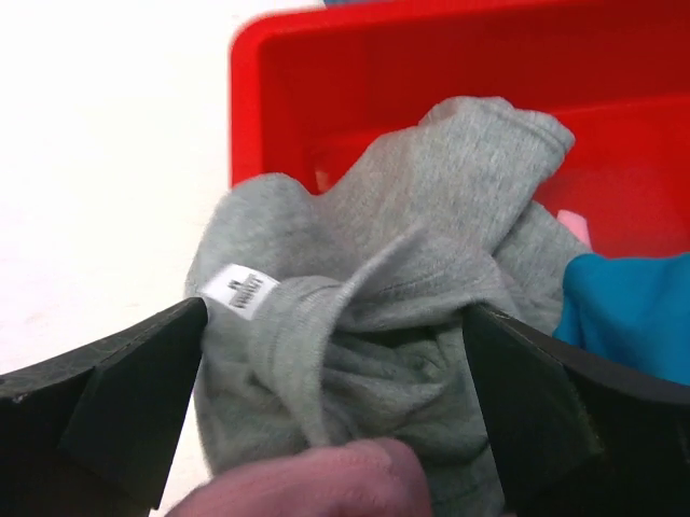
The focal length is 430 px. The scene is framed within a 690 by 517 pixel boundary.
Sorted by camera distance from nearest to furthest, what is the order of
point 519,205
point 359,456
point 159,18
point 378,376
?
point 359,456 < point 378,376 < point 519,205 < point 159,18

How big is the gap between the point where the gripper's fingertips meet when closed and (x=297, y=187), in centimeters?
5.0

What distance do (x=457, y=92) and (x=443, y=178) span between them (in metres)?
0.058

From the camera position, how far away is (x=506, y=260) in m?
0.194

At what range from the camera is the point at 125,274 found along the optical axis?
9.28 inches

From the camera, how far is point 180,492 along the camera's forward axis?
198 millimetres

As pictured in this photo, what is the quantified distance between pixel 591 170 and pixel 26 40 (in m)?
0.384

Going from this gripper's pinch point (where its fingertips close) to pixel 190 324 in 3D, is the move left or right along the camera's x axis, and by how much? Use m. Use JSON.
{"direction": "left", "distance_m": 0.045}

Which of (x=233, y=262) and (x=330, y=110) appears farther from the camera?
(x=330, y=110)

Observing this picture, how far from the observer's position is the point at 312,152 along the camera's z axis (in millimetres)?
243

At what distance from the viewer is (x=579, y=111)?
0.245 metres

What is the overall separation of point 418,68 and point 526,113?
0.187 feet

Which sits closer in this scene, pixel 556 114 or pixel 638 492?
pixel 638 492

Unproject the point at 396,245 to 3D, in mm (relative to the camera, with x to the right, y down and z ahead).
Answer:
(17, -4, 138)

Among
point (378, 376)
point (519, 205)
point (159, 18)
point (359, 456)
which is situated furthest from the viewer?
point (159, 18)

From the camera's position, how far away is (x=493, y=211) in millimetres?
193

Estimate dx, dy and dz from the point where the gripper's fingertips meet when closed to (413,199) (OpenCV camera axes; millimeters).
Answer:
(37, -47, 57)

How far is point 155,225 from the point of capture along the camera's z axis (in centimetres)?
24.5

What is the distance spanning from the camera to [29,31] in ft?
0.992

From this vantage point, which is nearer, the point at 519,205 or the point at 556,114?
the point at 519,205

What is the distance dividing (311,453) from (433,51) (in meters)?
0.186

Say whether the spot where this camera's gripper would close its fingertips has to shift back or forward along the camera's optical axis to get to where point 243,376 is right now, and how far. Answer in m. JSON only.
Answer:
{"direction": "back", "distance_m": 0.022}

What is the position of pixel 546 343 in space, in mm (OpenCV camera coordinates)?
(49, 21, 102)

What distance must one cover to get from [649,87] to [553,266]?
0.445ft

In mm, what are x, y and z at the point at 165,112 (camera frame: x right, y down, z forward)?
(-115, -94, 273)

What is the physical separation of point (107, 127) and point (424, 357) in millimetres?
249

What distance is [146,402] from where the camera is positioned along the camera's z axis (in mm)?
104
